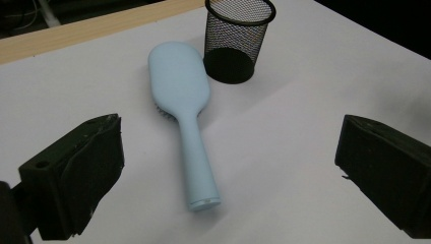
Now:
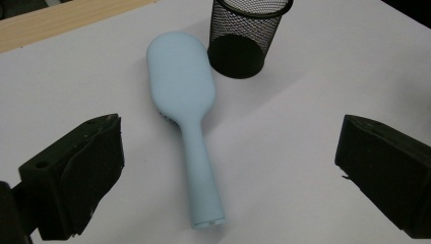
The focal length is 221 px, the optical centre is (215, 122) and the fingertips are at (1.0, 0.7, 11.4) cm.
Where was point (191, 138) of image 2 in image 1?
[188, 131]
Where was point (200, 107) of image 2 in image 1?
[197, 104]
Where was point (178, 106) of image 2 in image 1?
[176, 102]
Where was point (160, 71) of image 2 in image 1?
[160, 73]
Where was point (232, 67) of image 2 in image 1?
[225, 74]
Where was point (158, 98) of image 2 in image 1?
[158, 95]
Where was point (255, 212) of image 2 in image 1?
[249, 199]
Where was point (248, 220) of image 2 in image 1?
[242, 205]
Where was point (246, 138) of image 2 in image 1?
[239, 134]
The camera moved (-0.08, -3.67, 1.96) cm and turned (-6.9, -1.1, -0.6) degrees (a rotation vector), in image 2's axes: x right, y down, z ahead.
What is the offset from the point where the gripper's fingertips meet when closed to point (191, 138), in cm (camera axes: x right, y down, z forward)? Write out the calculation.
Match in image 1: (188, 131)
Lens distortion: small
With the camera's turn undone = (188, 131) rotated by (6.9, 1.1, 0.6) degrees = (192, 104)
Disparity in y = 104 - 138 = -34 px
Pixels from centre = 104 - 122 = -18 px
Depth = (focal length × move down - pixels from centre × move ahead) / disparity = (221 × (-3.67) - (-18) × 1.96) / (-34) = (-811.07 - (-35.28)) / (-34) = -775.79 / (-34) = 22.8 cm
Right of the camera = (x - centre x) × depth / focal length = (191 - 215) × 22.8 / 221 = -2.5 cm
Down from the camera = (y - centre y) × depth / focal length = (138 - 122) × 22.8 / 221 = 1.7 cm
Offset = (right, down, depth) - fingertips = (-2.5, 1.7, 22.8) - (1.0, 0.7, 11.4) = (-3.5, 1.0, 11.4) cm
Would the fingertips close on that exact spot? no
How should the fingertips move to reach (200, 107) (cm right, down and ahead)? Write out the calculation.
Match in image 1: (197, 104)
Lens distortion: small
With the camera's turn undone = (197, 104) rotated by (6.9, 1.1, 0.6) degrees = (201, 77)
Disparity in y = 77 - 107 = -30 px
Pixels from centre = 77 - 122 = -45 px
Depth = (focal length × move down - pixels from centre × move ahead) / disparity = (221 × (-3.67) - (-45) × 1.96) / (-30) = (-811.07 - (-88.2)) / (-30) = -722.87 / (-30) = 24.1 cm
Right of the camera = (x - centre x) × depth / focal length = (200 - 215) × 24.1 / 221 = -1.6 cm
Down from the camera = (y - centre y) × depth / focal length = (107 - 122) × 24.1 / 221 = -1.6 cm
Offset = (right, down, depth) - fingertips = (-1.6, -1.6, 24.1) - (1.0, 0.7, 11.4) = (-2.6, -2.3, 12.7) cm
Would the fingertips close on that exact spot? no
